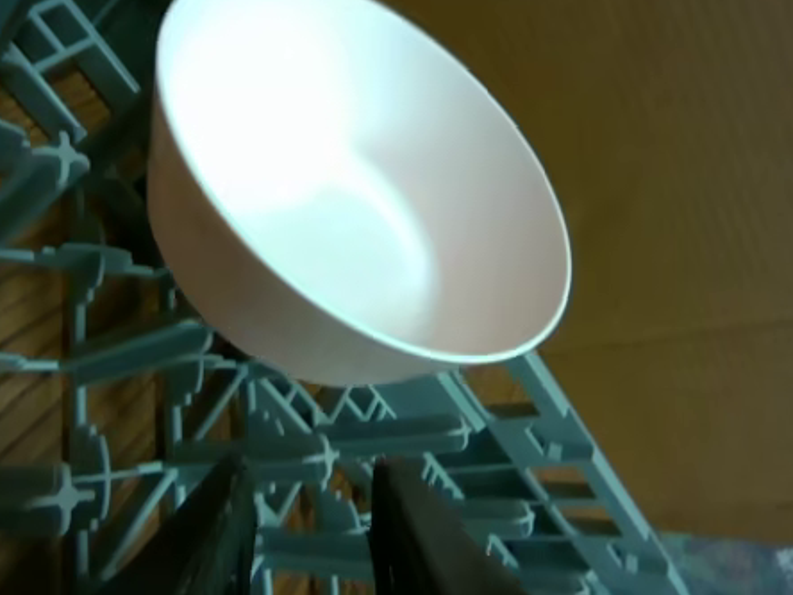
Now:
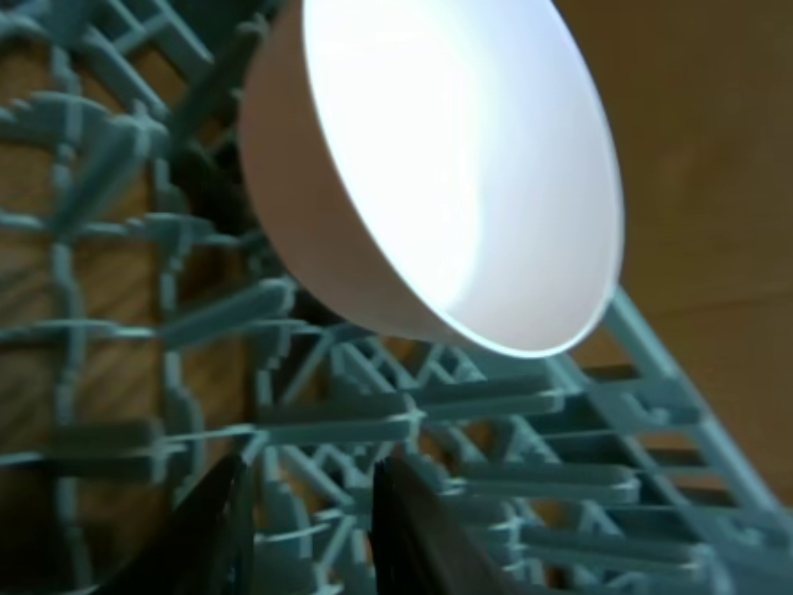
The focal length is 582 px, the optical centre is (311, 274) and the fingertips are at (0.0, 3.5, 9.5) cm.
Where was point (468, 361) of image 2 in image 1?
[381, 400]
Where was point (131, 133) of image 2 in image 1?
[53, 164]
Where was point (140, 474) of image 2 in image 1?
[40, 519]
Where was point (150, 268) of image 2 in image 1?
[63, 298]
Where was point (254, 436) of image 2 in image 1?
[165, 476]
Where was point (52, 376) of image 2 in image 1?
out of view
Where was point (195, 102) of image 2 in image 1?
[118, 130]
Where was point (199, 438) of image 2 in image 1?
[106, 479]
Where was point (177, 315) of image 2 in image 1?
[90, 348]
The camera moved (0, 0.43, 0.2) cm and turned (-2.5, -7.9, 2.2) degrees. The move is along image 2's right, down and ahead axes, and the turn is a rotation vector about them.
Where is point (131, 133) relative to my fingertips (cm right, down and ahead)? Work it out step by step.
In image 1: (53, 164)
Lens distortion: small
With the camera's turn undone = (53, 164) rotated by (2.5, 7.9, -2.2) degrees = (138, 152)
Disparity in y = 152 - 133 = 19 px
Pixels from centre = 152 - 274 = -122 px
Depth = (focal length * move down - pixels from centre * move ahead) / disparity = (582 * 0.43 - (-122) * 0.2) / 19 = (250.26 - (-24.4)) / 19 = 274.66 / 19 = 14.5 cm
Right of the camera = (x - centre x) * depth / focal length = (131 - 311) * 14.5 / 582 = -4.5 cm
Down from the camera = (y - centre y) * depth / focal length = (133 - 274) * 14.5 / 582 = -3.5 cm
Offset = (right, down, depth) - fingertips = (-4.5, -3.5, 14.5) - (0.0, 3.5, 9.5) = (-4.5, -7.0, 5.0) cm
If I closed now, would that point be between the fingertips? no
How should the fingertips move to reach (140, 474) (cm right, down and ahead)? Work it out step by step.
In image 1: (40, 519)
Lens distortion: small, but there's too little parallax to triangulate reliably
Estimated depth ≈ 14.7 cm
Right of the camera = (x - centre x) * depth / focal length = (140 - 311) * 14.7 / 582 = -4.3 cm
Down from the camera = (y - centre y) * depth / focal length = (474 - 274) * 14.7 / 582 = 5.1 cm
Offset = (right, down, depth) - fingertips = (-4.3, 5.1, 14.7) - (0.0, 3.5, 9.5) = (-4.3, 1.6, 5.2) cm
If I closed now, would that point be between the fingertips? no
